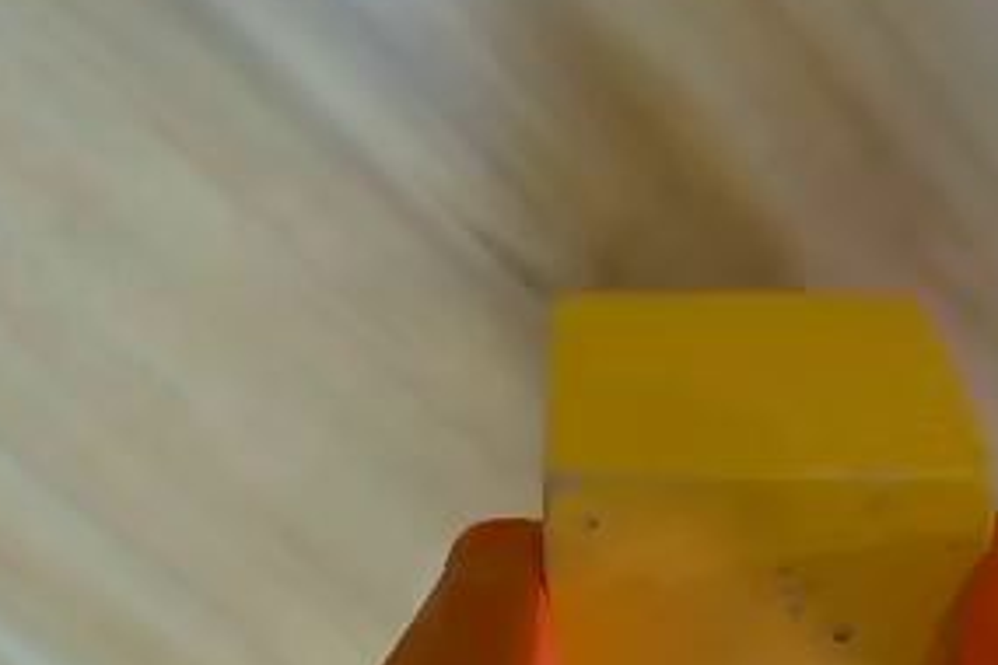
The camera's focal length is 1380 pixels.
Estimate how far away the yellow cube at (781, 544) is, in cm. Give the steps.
Real size: about 4.0 cm
Opposite edges: (548, 544), (985, 544)
Size in pixels = 985 - 548 = 437 px
Depth = focal length * real size / size in pixels = 1380 * 4.0 / 437 = 12.6 cm
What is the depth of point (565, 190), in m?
0.158
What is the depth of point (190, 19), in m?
0.145
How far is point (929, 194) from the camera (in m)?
0.160
